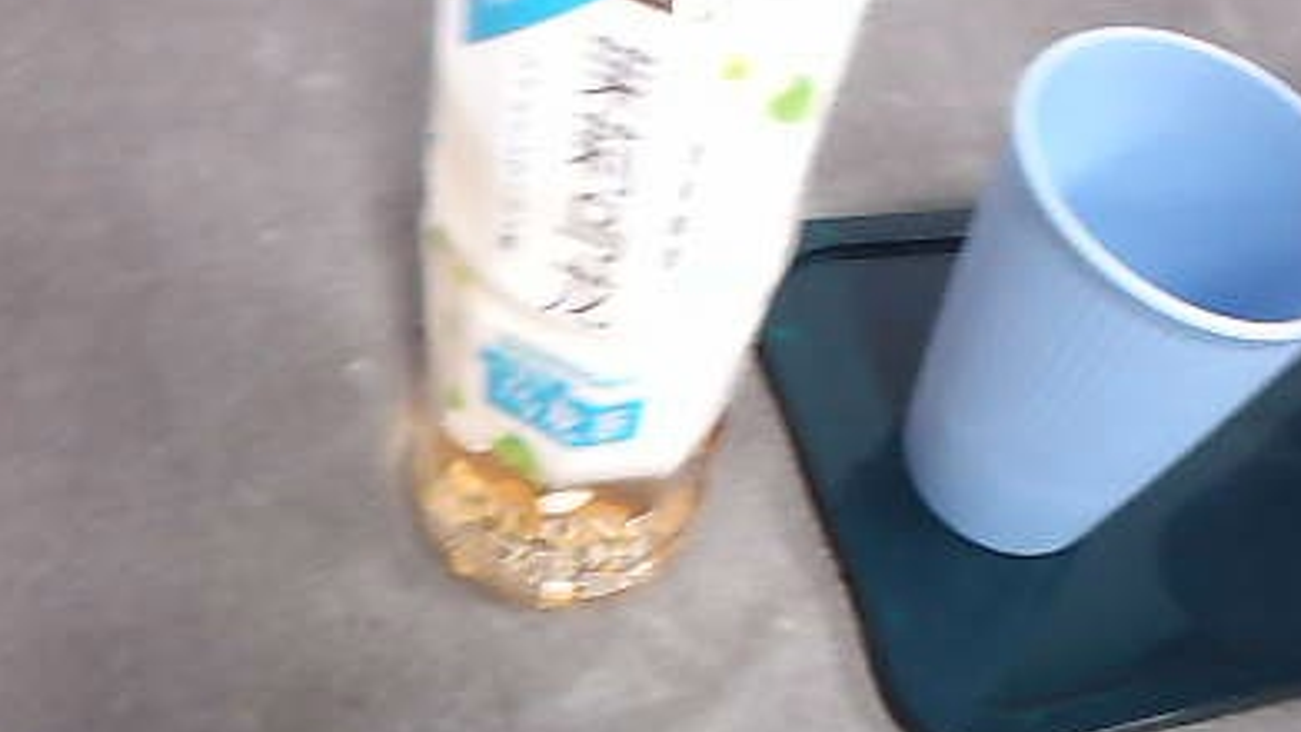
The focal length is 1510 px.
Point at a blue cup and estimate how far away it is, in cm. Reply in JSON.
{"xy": [1182, 224], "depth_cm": 36.9}
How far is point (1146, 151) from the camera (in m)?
0.359
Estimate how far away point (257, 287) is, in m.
0.372
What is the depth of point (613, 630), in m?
0.353
